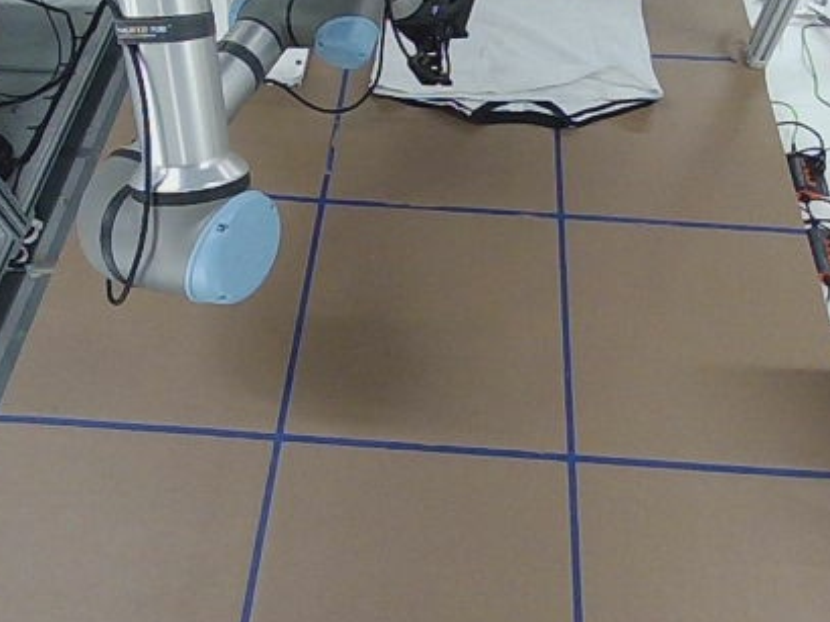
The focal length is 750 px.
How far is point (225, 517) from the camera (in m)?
0.962
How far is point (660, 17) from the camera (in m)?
1.528
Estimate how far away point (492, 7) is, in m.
1.522
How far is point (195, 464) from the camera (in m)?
1.002
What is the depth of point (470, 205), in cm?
125.4
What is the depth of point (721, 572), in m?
0.924
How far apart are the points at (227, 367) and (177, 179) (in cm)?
45.5
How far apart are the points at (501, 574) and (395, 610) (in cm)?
13.6
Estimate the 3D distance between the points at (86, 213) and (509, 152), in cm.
74.7
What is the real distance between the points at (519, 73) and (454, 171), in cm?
25.5
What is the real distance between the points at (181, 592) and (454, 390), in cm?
42.8
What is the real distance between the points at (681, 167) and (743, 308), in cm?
28.6
